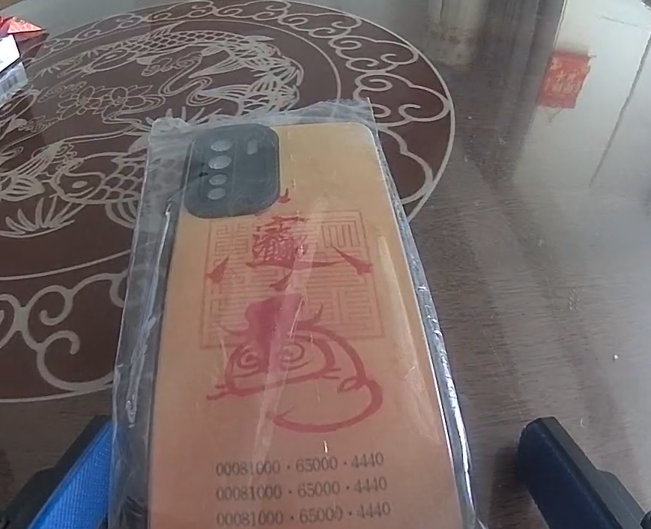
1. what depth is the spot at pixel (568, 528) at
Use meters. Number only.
0.077
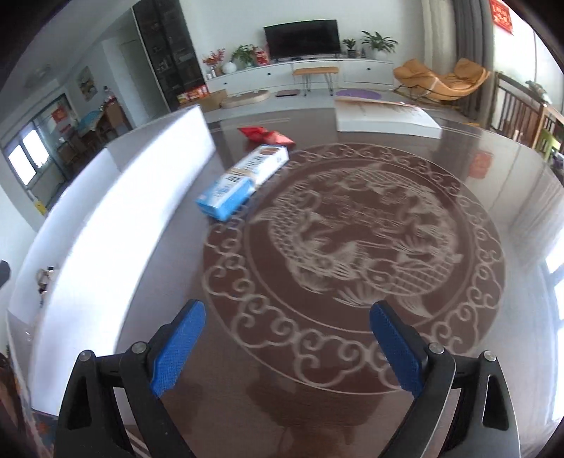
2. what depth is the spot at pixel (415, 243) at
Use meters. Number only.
0.187
